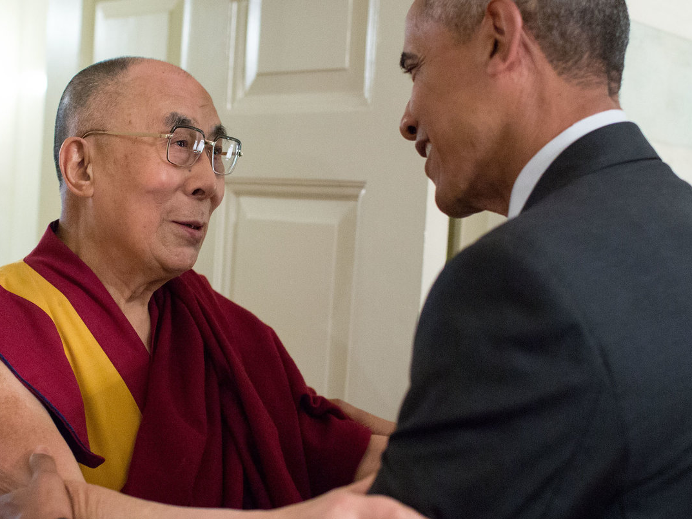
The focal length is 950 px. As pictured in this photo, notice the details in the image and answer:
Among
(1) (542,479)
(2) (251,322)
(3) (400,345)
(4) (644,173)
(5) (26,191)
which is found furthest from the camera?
(5) (26,191)

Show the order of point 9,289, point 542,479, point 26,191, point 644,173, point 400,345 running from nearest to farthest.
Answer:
1. point 542,479
2. point 644,173
3. point 9,289
4. point 400,345
5. point 26,191

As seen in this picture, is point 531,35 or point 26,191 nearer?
point 531,35

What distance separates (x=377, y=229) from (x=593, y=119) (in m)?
1.04

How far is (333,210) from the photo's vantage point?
7.40 ft

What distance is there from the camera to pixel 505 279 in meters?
0.87

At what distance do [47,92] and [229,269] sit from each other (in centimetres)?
82

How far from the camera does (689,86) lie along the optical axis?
2.29 meters

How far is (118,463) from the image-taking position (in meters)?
1.42

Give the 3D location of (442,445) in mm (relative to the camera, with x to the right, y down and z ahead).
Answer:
(89, 173, 882)

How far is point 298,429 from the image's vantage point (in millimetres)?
1657

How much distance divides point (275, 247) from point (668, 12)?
1072 mm

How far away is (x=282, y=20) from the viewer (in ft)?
7.63

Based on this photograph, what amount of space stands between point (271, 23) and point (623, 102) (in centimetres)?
86

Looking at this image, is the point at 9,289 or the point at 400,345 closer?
the point at 9,289

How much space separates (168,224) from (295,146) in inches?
30.6

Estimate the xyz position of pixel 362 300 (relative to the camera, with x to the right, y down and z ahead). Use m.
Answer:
(0.04, 0.09, 2.17)

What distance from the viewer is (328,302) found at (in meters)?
2.24

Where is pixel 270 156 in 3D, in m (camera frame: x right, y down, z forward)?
(-0.19, -0.25, 2.34)

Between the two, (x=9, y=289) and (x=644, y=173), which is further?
(x=9, y=289)

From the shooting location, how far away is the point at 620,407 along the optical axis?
0.84 meters

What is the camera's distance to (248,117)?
7.82ft

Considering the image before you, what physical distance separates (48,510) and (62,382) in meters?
0.31
